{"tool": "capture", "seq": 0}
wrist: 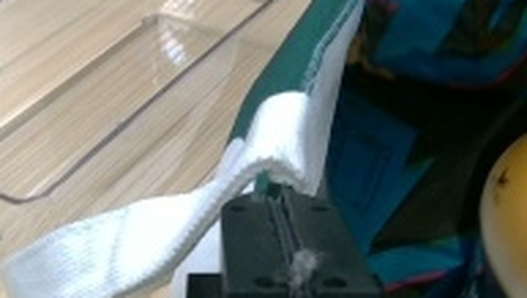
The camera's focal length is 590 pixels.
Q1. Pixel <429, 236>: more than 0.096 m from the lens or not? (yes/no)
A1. Yes.

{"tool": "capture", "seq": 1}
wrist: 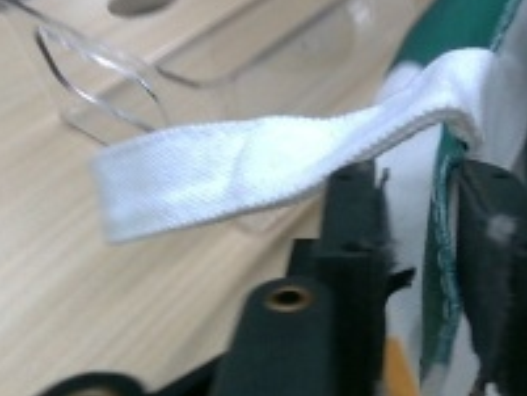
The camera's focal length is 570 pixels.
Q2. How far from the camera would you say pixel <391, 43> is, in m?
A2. ~0.30 m.

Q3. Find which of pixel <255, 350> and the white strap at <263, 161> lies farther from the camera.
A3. The white strap at <263, 161>.

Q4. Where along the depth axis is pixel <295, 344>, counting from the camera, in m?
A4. ~0.06 m.

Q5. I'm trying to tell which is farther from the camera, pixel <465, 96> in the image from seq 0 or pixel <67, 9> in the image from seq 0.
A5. Pixel <67, 9> in the image from seq 0.

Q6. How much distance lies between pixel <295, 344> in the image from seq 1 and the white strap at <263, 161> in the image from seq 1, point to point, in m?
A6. ~0.05 m.

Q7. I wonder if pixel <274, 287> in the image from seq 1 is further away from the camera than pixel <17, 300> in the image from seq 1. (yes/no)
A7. No.

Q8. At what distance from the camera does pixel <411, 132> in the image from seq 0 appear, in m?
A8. ~0.20 m.

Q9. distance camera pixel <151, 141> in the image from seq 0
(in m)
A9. ~0.30 m.

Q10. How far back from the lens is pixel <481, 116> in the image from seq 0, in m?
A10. ~0.19 m.

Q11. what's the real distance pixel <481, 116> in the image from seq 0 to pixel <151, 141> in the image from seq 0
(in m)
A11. ~0.17 m.

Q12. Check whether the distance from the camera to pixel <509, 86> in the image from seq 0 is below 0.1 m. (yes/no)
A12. No.

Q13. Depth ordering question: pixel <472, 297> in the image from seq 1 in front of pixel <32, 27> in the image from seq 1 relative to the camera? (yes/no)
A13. Yes.

